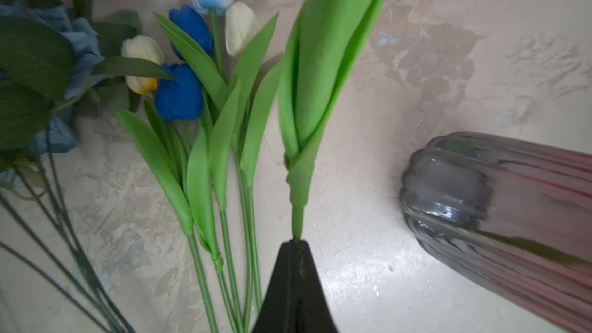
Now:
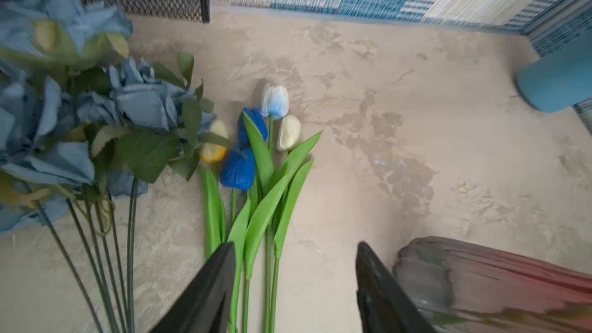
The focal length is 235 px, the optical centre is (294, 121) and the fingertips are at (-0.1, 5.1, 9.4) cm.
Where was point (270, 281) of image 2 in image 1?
[245, 209]
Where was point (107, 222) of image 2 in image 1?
[39, 184]
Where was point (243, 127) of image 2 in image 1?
[172, 37]
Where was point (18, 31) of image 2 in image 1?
out of view
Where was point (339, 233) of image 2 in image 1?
[329, 146]
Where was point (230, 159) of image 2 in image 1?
[159, 87]
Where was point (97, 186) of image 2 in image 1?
out of view
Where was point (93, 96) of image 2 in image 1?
out of view
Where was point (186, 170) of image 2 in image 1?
[127, 106]
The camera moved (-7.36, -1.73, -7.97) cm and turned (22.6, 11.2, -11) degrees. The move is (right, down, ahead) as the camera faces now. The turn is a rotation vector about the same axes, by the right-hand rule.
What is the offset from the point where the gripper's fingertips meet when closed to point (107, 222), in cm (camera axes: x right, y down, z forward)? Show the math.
Same point in image 1: (39, 184)
Lens distortion: small
Without the rotation = (39, 184) rotated by (-22.6, -11.2, 11) degrees = (-191, 255)
Parallax in x = -191 - 107 = -298 px
Pixels from centre = -191 - 294 = -485 px
Depth = (focal length * move right - pixels from centre * move ahead) / parallax = (235 * (-7.36) - (-485) * (-7.97)) / (-298) = (-1729.6 - 3865.45) / (-298) = -5595.05 / (-298) = 18.8 cm
Right of the camera: about -15.0 cm
Down from the camera: about 7.7 cm
From the fingertips = (right, down, depth) - fingertips = (-15.0, 7.7, 18.8) - (-0.1, 5.1, 9.4) = (-14.9, 2.6, 9.4) cm
Is that point where the fingertips would close? no
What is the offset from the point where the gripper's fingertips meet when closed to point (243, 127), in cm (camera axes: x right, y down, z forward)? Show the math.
Same point in image 1: (172, 37)
Lens distortion: small
Without the rotation = (172, 37) rotated by (-22.6, -11.2, 11) degrees = (131, 102)
Parallax in x = 131 - 243 = -112 px
Pixels from centre = 131 - 294 = -163 px
Depth = (focal length * move right - pixels from centre * move ahead) / parallax = (235 * (-7.36) - (-163) * (-7.97)) / (-112) = (-1729.6 - 1299.11) / (-112) = -3028.71 / (-112) = 27.0 cm
Right of the camera = (x - centre x) * depth / focal length = (243 - 294) * 27.0 / 235 = -5.9 cm
Down from the camera = (y - centre y) * depth / focal length = (127 - 121) * 27.0 / 235 = 0.7 cm
From the fingertips = (right, down, depth) - fingertips = (-5.9, 0.7, 27.0) - (-0.1, 5.1, 9.4) = (-5.8, -4.4, 17.6) cm
Is that point where the fingertips would close? no
